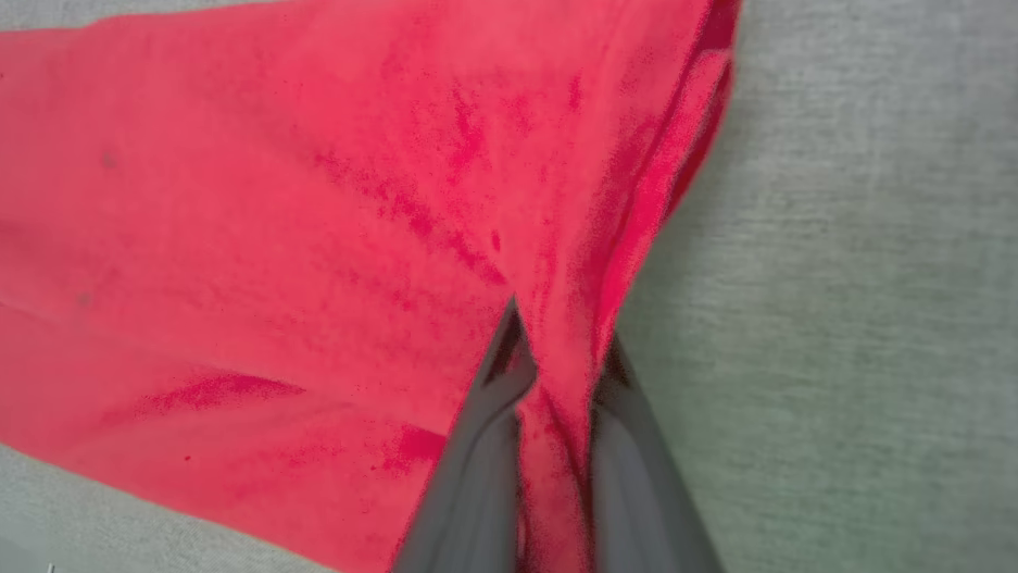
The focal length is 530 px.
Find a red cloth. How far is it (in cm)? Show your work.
Pixel: (214, 211)
Opposite edges: (297, 0), (297, 551)
Span in the image = 551 - 0 = 551 px
Real span ≈ 14.8 cm
Distance from the camera = focal length × real span / span in the image = 530 × 14.8 / 551 = 14.2 cm
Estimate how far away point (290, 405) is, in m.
0.15
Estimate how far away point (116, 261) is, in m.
0.16
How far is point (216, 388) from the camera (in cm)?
15.5
